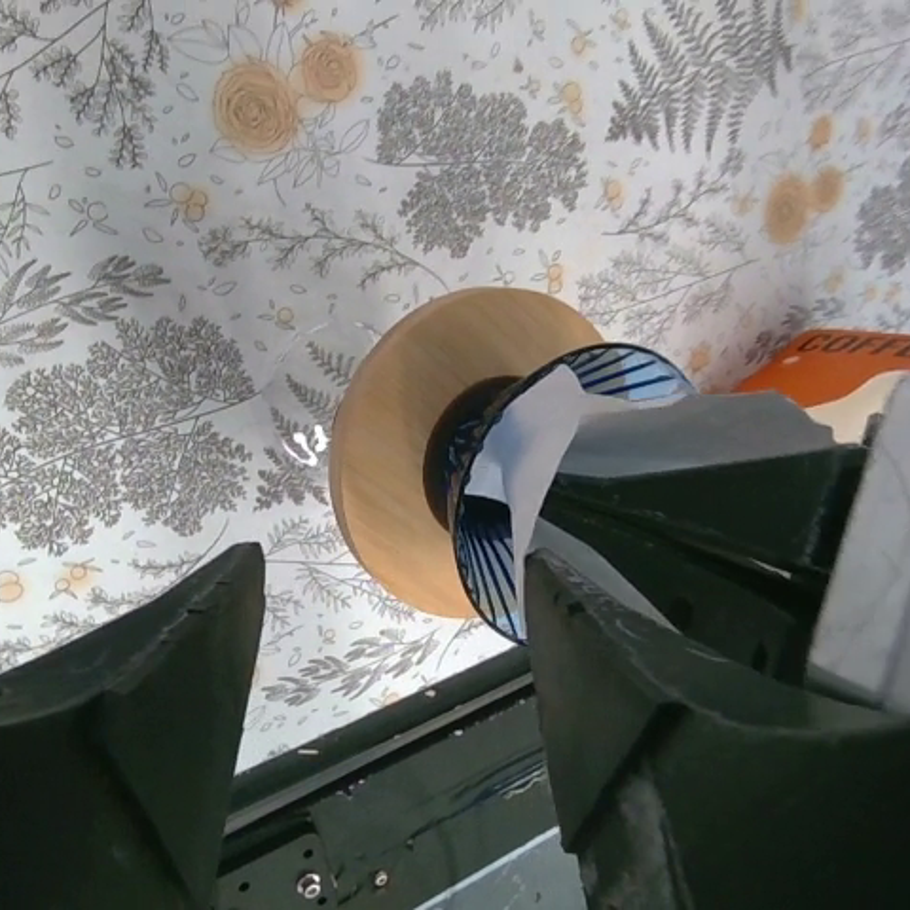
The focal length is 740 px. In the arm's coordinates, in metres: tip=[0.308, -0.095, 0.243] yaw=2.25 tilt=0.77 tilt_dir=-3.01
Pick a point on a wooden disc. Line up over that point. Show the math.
Wooden disc: pixel (469, 336)
Spot straight below the gripper: (173, 401)
Offset right in the image ~ 0.070 m
Offset up in the image ~ 0.037 m
Image right, in the arm's axes = (cos(yaw), sin(yaw)) = (cos(2.25), sin(2.25)) = (-0.628, 0.778)
Image up, in the arm's axes = (-sin(yaw), cos(yaw)) = (-0.778, -0.628)
Move = offset right * image right + offset up * image up = 0.070 * (-0.628, 0.778) + 0.037 * (-0.778, -0.628) = (-0.073, 0.031) m
Goal = tip + move = (0.308, -0.095) + (-0.073, 0.031) = (0.235, -0.064) m
Length of the move = sqrt((-0.073)**2 + 0.031**2) = 0.079 m
Lined up before moving (within 0.02 m)? 0.079 >= 0.02, so no
